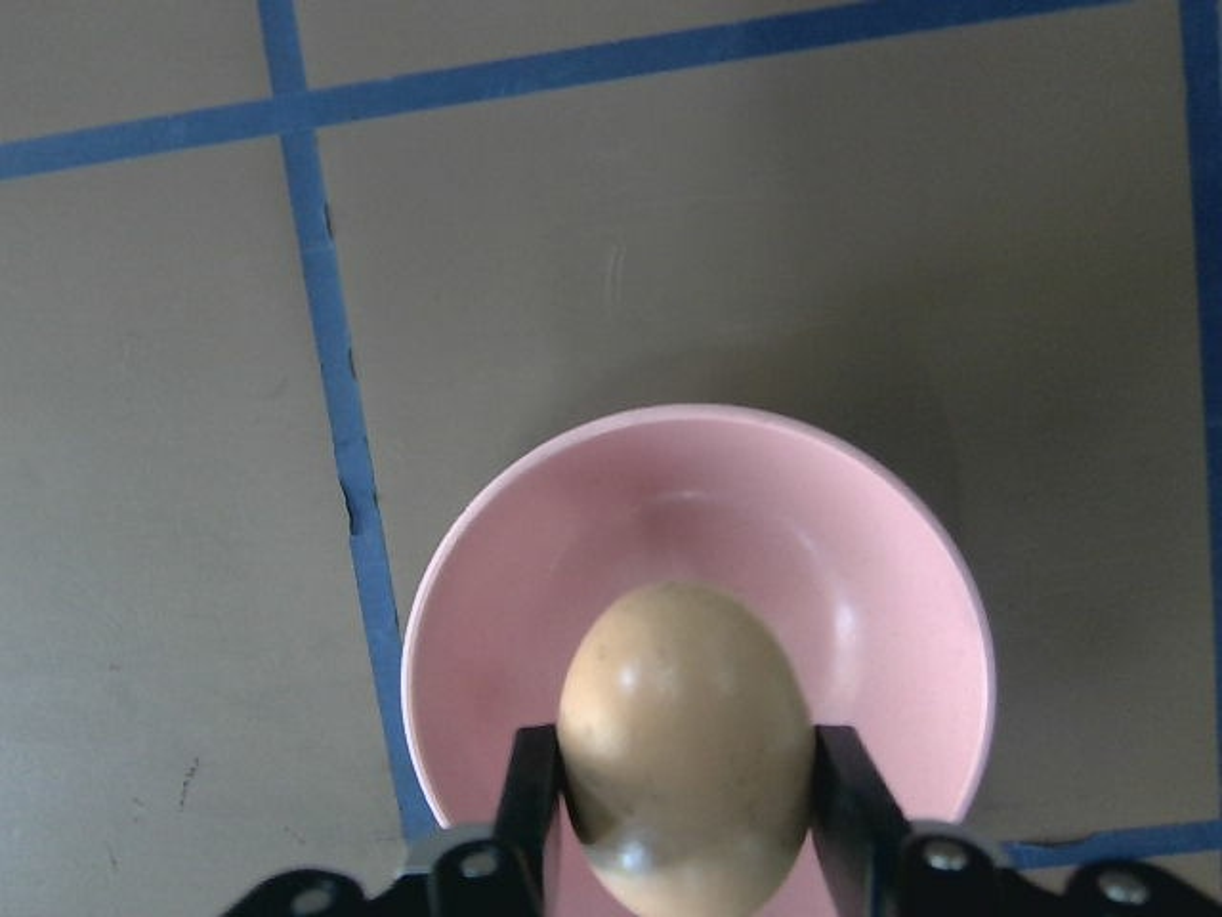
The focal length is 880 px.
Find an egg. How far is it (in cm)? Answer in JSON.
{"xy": [684, 734], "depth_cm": 13.4}
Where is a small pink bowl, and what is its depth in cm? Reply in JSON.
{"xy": [753, 505], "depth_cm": 23.1}
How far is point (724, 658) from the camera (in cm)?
14.0
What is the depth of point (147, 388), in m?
0.252
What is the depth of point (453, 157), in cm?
23.9
